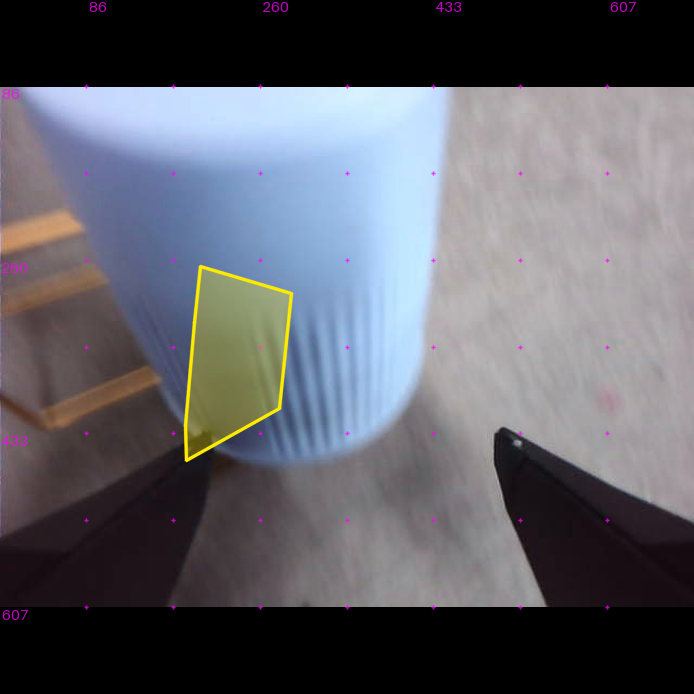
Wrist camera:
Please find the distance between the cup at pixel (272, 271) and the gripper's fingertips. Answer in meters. 0.06 m.
